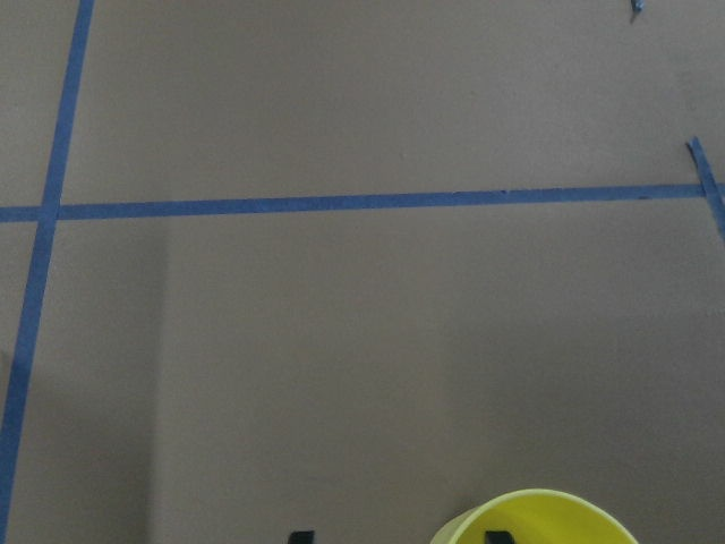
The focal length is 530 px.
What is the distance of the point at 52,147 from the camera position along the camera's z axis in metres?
0.313

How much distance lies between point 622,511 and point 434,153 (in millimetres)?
221

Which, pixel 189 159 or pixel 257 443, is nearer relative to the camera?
pixel 257 443

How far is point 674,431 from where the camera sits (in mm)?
272

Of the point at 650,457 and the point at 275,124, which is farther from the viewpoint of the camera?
the point at 275,124

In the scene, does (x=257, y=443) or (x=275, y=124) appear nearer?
(x=257, y=443)

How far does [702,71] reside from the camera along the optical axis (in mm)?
372

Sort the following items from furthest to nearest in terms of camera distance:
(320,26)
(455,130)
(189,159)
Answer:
(320,26)
(455,130)
(189,159)

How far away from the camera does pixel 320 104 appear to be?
33.8 centimetres

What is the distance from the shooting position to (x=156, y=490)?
9.63 inches

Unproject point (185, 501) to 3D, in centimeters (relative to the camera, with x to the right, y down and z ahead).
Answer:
(-8.2, 10.5, 24.4)

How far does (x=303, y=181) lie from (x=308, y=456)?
15.6cm

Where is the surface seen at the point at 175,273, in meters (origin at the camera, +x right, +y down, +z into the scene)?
(-0.102, -0.001, 0.287)

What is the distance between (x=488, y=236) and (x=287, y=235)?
11.7 cm

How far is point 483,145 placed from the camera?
33.4cm

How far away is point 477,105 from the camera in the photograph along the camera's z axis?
0.346 metres

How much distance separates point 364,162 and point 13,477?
0.802 feet

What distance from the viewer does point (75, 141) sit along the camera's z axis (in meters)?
0.315

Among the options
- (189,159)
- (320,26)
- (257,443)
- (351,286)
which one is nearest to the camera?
(257,443)

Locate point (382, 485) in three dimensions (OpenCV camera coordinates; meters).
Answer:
(0.009, 0.101, 0.252)

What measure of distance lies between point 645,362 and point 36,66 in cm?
40.7

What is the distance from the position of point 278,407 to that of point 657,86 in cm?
33.1

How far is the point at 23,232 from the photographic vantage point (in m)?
0.290
